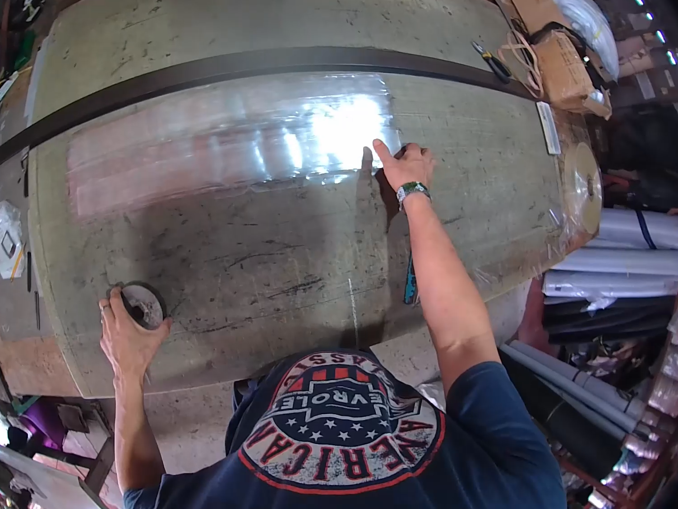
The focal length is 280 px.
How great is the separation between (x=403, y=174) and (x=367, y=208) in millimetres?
112

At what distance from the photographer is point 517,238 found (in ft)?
2.19

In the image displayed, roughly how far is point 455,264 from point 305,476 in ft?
1.04

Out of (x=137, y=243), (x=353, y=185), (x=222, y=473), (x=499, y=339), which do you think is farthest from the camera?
(x=499, y=339)

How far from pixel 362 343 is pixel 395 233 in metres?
0.23

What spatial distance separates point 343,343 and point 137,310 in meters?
0.39

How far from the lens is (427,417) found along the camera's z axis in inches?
10.42

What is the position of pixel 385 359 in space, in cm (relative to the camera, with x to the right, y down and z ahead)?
(26.8, 58.5, 147.5)

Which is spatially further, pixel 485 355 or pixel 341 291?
pixel 341 291

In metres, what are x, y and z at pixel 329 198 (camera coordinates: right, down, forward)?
(-0.017, -0.100, 0.487)

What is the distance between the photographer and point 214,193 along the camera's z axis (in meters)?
0.42

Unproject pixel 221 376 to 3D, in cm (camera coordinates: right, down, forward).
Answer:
(-21.4, 22.9, 45.0)

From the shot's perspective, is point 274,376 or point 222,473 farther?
point 274,376

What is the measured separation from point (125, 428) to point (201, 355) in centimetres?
20.6

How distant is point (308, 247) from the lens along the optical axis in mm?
485

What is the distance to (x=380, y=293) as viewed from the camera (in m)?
0.54

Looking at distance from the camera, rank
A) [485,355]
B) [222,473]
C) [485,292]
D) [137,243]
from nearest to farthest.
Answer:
1. [222,473]
2. [485,355]
3. [137,243]
4. [485,292]

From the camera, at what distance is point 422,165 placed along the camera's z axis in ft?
1.46

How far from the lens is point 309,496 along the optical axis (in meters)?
0.15

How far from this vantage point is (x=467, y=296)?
1.122 ft

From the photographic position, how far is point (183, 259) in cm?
41.4

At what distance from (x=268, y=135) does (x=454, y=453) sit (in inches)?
20.37

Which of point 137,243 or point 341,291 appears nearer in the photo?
point 137,243
